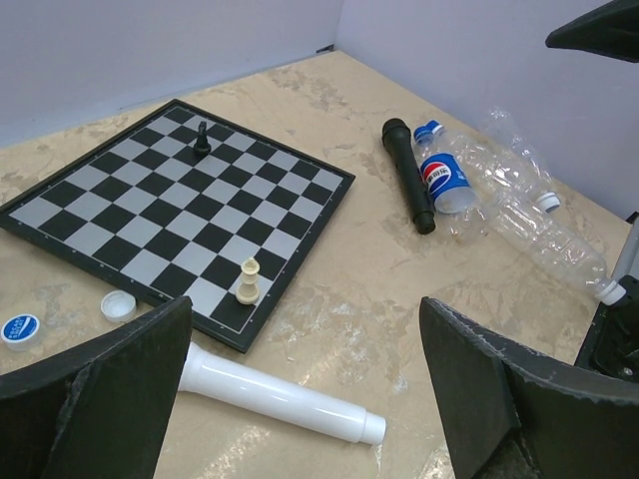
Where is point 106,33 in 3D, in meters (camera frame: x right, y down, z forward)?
(-0.312, -0.297, 0.546)

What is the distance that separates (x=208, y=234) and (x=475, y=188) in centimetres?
43.3

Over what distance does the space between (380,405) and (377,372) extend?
0.111ft

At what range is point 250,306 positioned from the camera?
0.401 metres

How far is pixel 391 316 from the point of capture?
45.3 cm

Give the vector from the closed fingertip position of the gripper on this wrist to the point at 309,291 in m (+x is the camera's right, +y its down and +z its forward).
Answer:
(-0.011, 0.033, 0.305)

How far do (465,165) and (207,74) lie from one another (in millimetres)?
495

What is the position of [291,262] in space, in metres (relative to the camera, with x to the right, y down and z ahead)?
(-0.040, 0.023, 0.449)

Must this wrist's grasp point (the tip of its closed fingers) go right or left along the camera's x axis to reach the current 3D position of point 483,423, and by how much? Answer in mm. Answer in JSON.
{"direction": "right", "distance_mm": 45}

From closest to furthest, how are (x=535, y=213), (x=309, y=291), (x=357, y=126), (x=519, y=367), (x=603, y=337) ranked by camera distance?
(x=519, y=367)
(x=309, y=291)
(x=603, y=337)
(x=535, y=213)
(x=357, y=126)

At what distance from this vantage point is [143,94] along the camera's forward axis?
64.4 cm

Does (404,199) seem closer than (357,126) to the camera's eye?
Yes

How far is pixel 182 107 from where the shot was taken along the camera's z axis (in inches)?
23.73

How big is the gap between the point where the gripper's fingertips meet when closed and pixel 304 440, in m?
0.252

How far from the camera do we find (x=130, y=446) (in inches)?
3.96

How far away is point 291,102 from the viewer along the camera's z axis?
715 mm

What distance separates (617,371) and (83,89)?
2.644 ft

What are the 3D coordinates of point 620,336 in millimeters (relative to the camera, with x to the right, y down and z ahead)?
(374, 119, 488)

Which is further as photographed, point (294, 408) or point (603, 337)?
point (603, 337)

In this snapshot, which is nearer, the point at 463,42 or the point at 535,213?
the point at 535,213

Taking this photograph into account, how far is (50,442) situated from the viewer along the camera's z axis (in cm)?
7.2

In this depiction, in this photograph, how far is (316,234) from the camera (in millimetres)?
487

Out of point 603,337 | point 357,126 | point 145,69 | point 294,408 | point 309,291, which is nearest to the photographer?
point 294,408

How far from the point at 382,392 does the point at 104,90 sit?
23.21 inches

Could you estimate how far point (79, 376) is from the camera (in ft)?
0.264

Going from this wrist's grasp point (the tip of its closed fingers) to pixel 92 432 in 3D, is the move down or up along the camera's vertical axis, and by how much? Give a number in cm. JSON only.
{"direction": "down", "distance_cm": 1.7}

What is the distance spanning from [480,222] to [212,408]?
1.412 ft
